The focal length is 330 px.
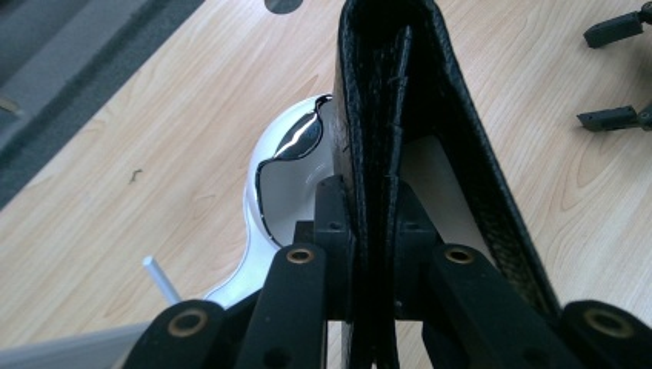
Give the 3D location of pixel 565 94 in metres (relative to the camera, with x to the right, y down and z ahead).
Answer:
(0.237, -0.090, 0.329)

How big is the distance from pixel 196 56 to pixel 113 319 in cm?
29.6

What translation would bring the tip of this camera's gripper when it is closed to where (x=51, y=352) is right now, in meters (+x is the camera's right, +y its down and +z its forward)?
(-0.114, 0.056, 0.012)

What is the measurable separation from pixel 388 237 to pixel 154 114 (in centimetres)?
37.6

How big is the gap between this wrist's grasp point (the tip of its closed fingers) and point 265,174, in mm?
123

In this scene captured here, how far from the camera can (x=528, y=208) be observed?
303 mm

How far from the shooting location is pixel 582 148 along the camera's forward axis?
1.025 ft

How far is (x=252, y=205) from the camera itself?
234mm

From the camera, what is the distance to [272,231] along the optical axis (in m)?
0.229

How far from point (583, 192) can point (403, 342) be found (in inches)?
8.33

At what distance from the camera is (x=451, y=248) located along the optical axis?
0.242ft

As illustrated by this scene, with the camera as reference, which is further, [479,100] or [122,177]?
[122,177]

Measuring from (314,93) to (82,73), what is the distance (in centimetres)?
117.9

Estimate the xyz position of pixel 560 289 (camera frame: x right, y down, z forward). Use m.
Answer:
(0.200, 0.090, 0.282)

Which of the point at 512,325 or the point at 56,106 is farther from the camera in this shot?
the point at 56,106

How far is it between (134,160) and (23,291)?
0.558 feet

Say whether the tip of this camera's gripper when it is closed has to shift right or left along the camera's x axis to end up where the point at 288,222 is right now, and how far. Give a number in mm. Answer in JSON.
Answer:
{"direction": "left", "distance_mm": 36}

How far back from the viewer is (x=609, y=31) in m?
0.318

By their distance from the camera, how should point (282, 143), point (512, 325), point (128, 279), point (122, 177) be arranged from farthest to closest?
point (122, 177) → point (128, 279) → point (282, 143) → point (512, 325)

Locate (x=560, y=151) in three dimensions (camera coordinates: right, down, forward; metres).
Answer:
(0.222, -0.032, 0.314)

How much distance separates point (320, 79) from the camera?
14.36 inches

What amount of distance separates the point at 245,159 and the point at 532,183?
0.281 meters

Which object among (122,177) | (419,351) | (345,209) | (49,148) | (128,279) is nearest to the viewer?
(345,209)

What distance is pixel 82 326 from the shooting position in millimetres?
322

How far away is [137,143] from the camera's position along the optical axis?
370 millimetres

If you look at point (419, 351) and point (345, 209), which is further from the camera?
point (419, 351)

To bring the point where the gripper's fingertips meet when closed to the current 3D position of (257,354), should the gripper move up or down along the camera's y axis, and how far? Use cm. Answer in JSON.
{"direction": "down", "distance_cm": 1.8}
